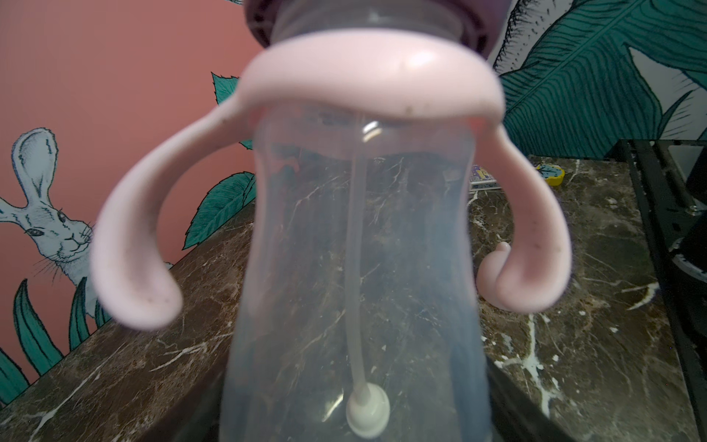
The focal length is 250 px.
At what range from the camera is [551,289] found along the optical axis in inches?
2.74

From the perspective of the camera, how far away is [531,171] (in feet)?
0.239

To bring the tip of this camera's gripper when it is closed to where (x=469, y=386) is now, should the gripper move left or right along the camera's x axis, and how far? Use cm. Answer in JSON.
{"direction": "right", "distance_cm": 2.9}

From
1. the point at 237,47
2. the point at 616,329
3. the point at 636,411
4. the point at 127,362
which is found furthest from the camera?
the point at 237,47

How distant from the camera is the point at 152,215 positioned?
0.066 metres

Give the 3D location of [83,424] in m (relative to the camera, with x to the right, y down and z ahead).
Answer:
(-0.332, 0.247, 0.311)

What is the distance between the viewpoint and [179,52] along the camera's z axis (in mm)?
495

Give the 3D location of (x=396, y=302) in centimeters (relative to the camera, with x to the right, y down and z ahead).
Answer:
(1.2, 2.0, 6.1)

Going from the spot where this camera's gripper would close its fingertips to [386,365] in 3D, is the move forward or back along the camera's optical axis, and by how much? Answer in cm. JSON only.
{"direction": "back", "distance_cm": 3.9}

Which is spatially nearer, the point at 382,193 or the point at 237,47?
the point at 382,193

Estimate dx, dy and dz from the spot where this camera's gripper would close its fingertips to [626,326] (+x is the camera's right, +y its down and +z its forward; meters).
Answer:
(0.300, 0.063, 0.171)

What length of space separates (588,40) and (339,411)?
0.664 meters

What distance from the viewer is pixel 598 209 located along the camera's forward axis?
0.386 metres

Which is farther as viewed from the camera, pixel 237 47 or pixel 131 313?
pixel 237 47

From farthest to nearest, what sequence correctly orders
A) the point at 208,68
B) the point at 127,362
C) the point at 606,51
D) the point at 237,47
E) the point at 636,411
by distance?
1. the point at 237,47
2. the point at 208,68
3. the point at 606,51
4. the point at 127,362
5. the point at 636,411

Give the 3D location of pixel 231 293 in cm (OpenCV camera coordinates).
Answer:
(-19.5, 12.5, 41.8)

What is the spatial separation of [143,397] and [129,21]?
554mm

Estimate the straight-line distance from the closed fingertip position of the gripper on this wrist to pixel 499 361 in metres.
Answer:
0.258

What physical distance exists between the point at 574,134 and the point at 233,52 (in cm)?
78.0

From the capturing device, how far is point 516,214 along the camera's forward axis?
8.1 centimetres

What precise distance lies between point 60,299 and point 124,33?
430 millimetres

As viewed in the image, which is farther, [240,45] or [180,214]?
[240,45]

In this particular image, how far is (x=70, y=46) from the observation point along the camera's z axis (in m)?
0.375

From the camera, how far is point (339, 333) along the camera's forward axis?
5.8cm

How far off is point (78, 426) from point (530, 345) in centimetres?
55.2

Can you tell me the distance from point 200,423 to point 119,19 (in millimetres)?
607

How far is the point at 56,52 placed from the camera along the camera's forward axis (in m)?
0.365
